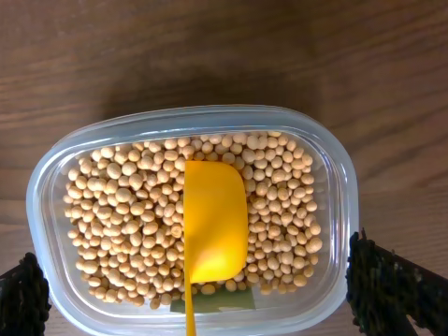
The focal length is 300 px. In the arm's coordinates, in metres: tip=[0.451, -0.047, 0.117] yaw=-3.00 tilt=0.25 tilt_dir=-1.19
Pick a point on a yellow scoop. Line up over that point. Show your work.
Yellow scoop: at (214, 201)
Where the gripper would land: (192, 218)
Gap right in the picture ≈ 0.010 m
Gap up in the picture ≈ 0.008 m
Picture right, in the arm's axes = (cos(yaw), sin(yaw)) = (cos(-3.00), sin(-3.00)) = (-0.990, -0.141)
Picture up, in the arm's axes = (-sin(yaw), cos(yaw)) = (0.141, -0.990)
Move = gap right × picture right + gap up × picture up = 0.010 × (-0.990, -0.141) + 0.008 × (0.141, -0.990) = (-0.009, -0.009) m
Goal = tip + move = (0.451, -0.047) + (-0.009, -0.009) = (0.442, -0.056) m
Distance to move = √((-0.009)² + (-0.009)²) = 0.013 m
Lined up to begin with (within 0.02 m)? 0.013 < 0.02, so yes
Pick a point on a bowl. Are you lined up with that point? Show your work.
Bowl: at (285, 314)
Where the gripper would land: (192, 218)
Gap right in the picture ≈ 0.050 m
Gap up in the picture ≈ -0.055 m
Picture right, in the arm's axes = (cos(yaw), sin(yaw)) = (cos(-3.00), sin(-3.00)) = (-0.990, -0.141)
Picture up, in the arm's axes = (-sin(yaw), cos(yaw)) = (0.141, -0.990)
Move = gap right × picture right + gap up × picture up = 0.050 × (-0.990, -0.141) + (-0.055) × (0.141, -0.990) = (-0.057, 0.047) m
Goal = tip + move = (0.451, -0.047) + (-0.057, 0.047) = (0.394, 0.000) m
Distance to move = √((-0.057)² + 0.047²) = 0.074 m
Lined up (within 0.02 m)? 0.074 ≥ 0.02, so no
